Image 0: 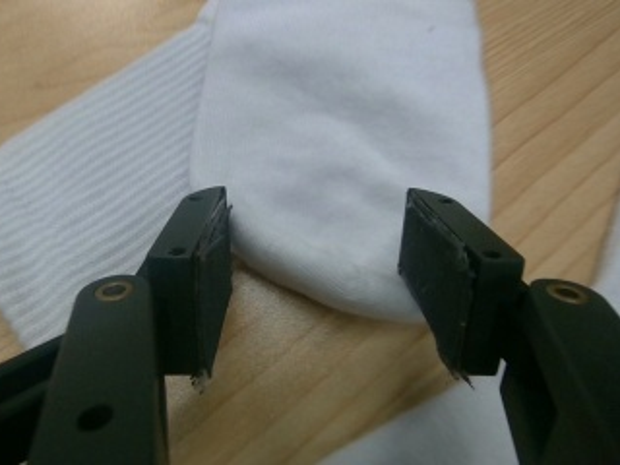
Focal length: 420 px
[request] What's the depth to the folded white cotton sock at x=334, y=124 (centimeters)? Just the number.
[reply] 11.5
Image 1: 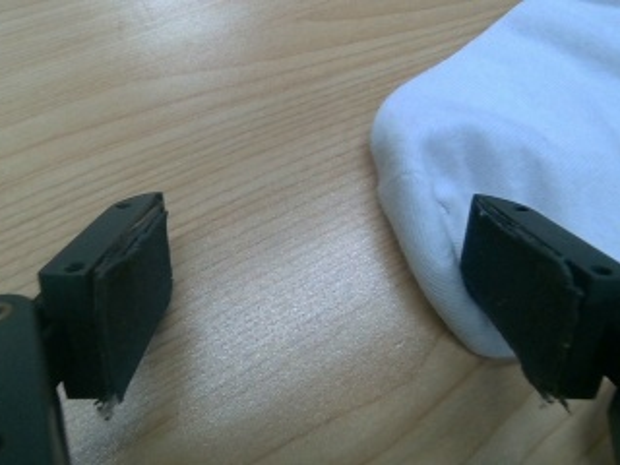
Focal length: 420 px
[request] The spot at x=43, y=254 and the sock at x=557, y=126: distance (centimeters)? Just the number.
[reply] 14.4
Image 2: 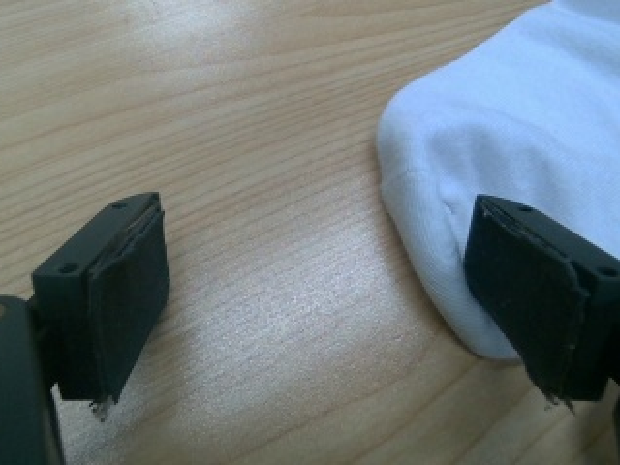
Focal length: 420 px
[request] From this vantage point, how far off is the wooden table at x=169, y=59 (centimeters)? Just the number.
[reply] 13.3
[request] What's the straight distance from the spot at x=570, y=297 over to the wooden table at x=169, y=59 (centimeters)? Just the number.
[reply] 12.7
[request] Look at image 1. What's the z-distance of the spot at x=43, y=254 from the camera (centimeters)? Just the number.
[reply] 10.3
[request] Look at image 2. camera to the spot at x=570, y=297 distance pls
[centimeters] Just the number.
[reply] 6.4
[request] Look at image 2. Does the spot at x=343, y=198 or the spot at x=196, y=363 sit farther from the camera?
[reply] spot at x=343, y=198
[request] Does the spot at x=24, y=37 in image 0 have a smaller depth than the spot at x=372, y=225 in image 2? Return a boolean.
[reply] False
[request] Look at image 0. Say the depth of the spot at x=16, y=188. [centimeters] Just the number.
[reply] 11.8
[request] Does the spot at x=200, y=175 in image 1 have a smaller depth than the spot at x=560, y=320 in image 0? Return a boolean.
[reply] False
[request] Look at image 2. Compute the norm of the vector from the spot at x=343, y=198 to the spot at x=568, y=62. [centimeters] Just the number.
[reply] 8.9
